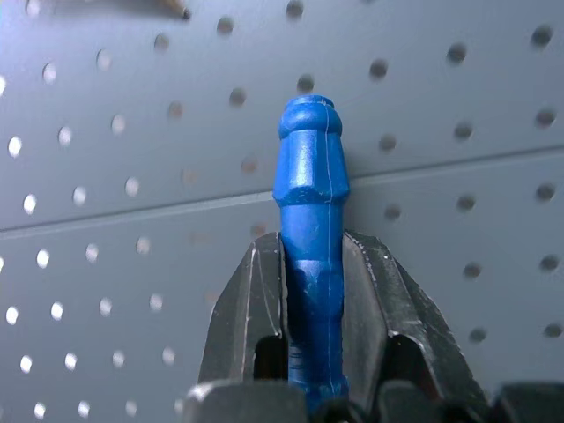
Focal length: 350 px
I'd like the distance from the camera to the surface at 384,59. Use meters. 0.130 meters
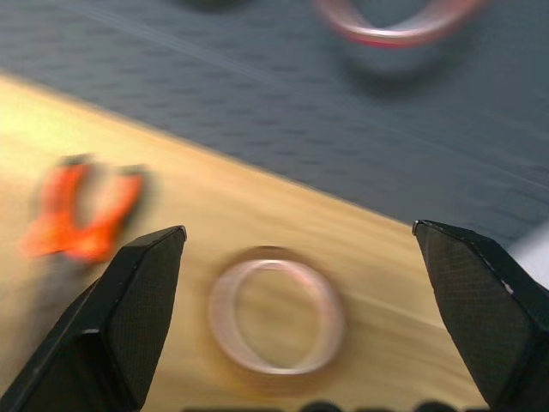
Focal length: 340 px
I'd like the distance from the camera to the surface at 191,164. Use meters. 0.310 meters
